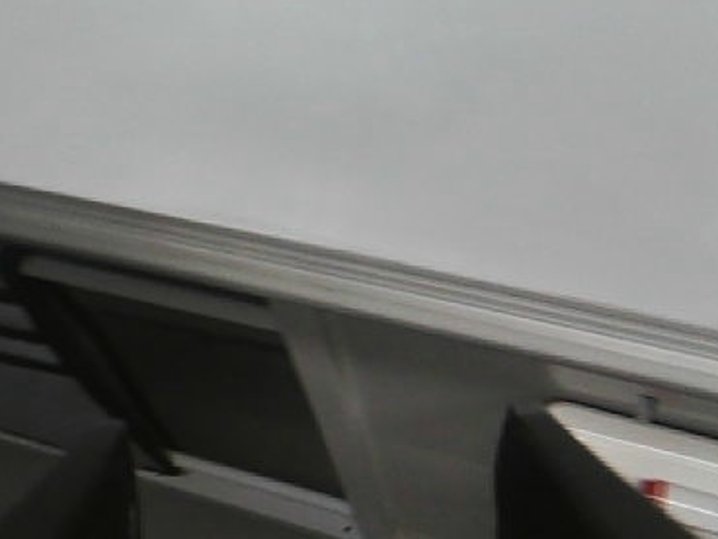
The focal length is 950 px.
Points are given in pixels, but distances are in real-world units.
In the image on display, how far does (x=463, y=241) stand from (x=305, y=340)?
149 millimetres

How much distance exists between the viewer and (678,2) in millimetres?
228

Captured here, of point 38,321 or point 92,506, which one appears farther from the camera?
point 38,321

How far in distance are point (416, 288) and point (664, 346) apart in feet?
0.227

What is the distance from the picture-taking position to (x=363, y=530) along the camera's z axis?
63.6 cm

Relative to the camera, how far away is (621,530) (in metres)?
0.087

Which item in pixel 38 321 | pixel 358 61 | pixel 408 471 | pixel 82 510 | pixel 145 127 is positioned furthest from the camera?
pixel 408 471

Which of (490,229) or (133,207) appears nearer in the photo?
(490,229)

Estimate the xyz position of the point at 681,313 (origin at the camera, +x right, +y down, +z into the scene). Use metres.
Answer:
(0.086, 0.011, 0.260)

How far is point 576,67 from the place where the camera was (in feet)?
0.792

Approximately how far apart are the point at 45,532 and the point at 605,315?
0.672 feet

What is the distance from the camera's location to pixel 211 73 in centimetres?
27.5

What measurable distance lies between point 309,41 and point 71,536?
0.195 metres

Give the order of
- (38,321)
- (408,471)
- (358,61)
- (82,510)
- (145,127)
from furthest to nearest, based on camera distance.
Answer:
(408,471) → (38,321) → (145,127) → (358,61) → (82,510)

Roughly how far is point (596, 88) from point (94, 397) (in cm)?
39.5

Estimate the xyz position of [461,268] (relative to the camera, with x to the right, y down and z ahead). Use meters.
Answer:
(0.029, 0.000, 0.275)

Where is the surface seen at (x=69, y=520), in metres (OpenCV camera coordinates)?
(-0.026, 0.023, 0.088)

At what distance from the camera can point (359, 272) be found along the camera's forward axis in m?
0.285

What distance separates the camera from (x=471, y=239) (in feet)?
0.887

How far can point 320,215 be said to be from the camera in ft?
0.928

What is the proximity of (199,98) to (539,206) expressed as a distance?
10.3 cm

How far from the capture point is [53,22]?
0.285 metres

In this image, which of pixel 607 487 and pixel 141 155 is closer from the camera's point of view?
pixel 607 487
